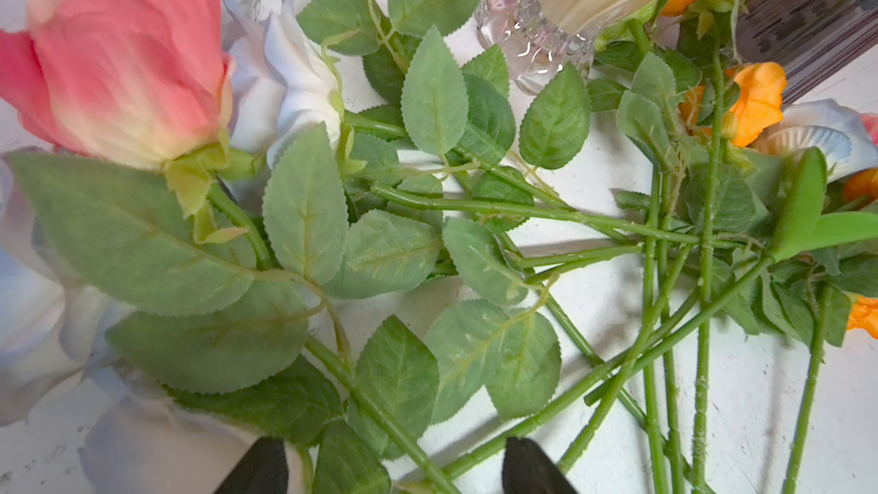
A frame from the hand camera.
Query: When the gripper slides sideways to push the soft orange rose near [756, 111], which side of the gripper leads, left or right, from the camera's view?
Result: Right
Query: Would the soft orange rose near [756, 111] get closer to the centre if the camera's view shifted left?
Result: No
